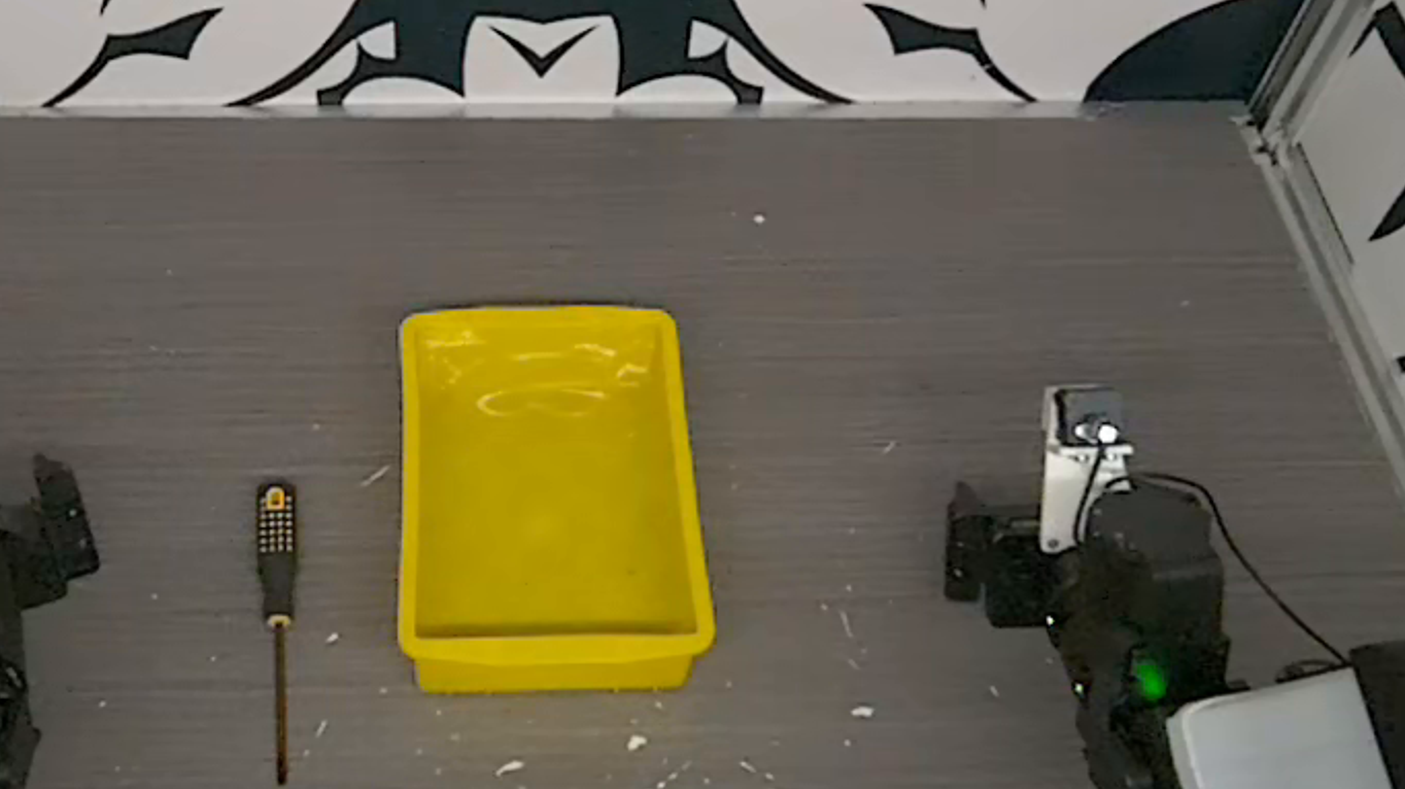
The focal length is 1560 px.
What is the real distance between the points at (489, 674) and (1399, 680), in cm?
51.2
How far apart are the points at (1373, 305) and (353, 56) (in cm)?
80.2
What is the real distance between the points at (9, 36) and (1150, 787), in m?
0.943
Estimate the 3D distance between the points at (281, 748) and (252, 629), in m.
0.080
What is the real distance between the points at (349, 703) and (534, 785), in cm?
12.1
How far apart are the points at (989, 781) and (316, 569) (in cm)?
41.7
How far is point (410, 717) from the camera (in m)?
0.923
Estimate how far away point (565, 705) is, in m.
0.924
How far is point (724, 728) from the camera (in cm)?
93.1
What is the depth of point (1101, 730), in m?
0.741
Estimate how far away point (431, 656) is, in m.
0.880
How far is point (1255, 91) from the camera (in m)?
1.275
